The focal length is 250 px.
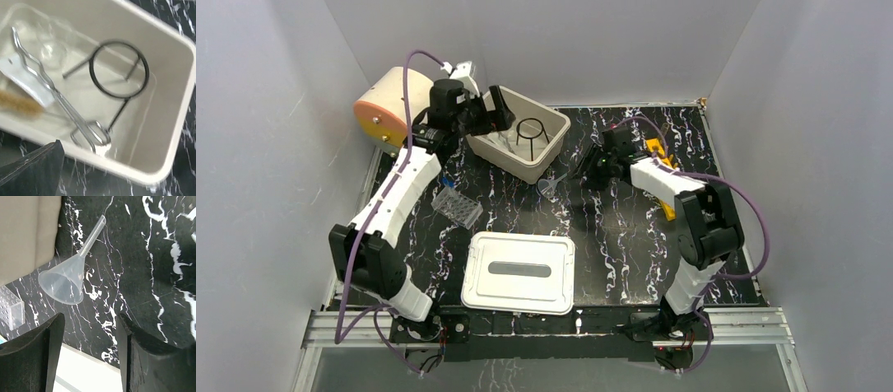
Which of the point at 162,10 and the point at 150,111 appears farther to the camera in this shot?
the point at 162,10

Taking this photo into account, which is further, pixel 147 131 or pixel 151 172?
pixel 147 131

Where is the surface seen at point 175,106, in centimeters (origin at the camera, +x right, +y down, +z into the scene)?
(10.5, 1.2, 32.6)

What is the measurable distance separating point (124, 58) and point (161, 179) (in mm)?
227

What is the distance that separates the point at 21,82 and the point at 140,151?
7.95 inches

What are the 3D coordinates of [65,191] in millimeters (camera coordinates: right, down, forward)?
(-49, 145, 390)

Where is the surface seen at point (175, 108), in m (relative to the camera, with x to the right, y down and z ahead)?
(0.105, 0.013, 0.325)

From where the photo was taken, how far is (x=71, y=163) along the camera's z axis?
1.326 ft

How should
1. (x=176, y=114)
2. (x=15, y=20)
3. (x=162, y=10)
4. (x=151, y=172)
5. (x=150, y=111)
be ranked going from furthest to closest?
(x=162, y=10)
(x=15, y=20)
(x=150, y=111)
(x=176, y=114)
(x=151, y=172)

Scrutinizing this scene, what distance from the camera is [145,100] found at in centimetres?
43.9

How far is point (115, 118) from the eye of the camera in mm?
431

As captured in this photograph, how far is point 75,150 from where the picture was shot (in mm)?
266

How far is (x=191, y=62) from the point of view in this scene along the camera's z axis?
0.345 metres

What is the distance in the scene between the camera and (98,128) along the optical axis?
0.426 meters

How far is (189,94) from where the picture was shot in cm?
32.5

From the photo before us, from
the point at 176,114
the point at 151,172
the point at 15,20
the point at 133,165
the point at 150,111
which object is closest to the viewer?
the point at 151,172

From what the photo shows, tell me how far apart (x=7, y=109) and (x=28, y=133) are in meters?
0.145

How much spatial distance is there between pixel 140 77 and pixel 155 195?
0.212 metres

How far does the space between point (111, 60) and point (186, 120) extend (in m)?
0.190

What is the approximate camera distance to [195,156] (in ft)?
1.517

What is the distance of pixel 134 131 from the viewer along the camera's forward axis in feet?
1.367

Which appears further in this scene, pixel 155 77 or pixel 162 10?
pixel 162 10

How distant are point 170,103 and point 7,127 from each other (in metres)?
0.211
